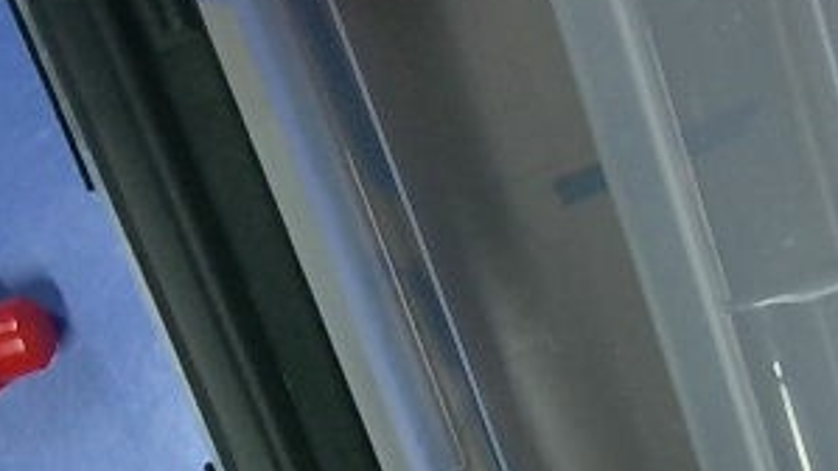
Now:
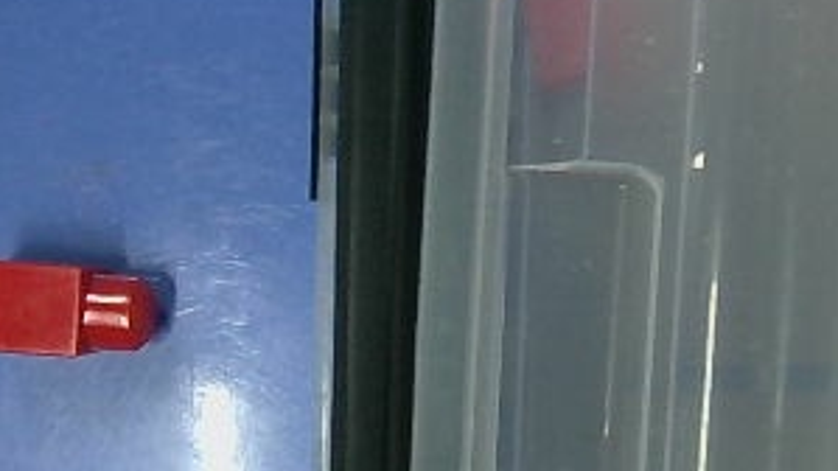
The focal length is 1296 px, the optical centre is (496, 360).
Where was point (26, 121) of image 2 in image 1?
out of view
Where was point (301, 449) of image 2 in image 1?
hidden
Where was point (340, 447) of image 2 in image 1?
[214, 423]
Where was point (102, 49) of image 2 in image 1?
out of view
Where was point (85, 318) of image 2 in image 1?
out of view
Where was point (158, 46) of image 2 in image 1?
out of view
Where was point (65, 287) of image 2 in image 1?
out of view
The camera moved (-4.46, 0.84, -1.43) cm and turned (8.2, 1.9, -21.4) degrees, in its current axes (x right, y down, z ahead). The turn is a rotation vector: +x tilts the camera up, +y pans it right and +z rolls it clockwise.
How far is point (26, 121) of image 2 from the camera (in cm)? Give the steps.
Match in image 1: out of view, so can't triangulate
Depth ≈ 46.4 cm
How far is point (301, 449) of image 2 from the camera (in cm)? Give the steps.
Match in image 1: hidden, so can't triangulate
Depth ≈ 47.0 cm
